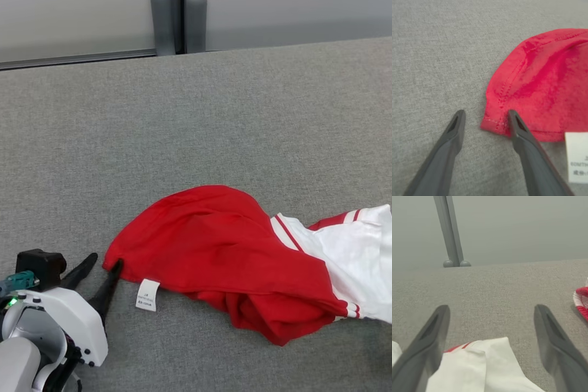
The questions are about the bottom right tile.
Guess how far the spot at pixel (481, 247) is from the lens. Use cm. 71.7 cm
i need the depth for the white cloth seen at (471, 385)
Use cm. 16.9 cm
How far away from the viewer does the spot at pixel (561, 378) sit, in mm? 71 mm
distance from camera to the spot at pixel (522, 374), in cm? 20.0 cm
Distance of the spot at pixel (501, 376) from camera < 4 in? no
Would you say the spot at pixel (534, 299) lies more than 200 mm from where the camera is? yes
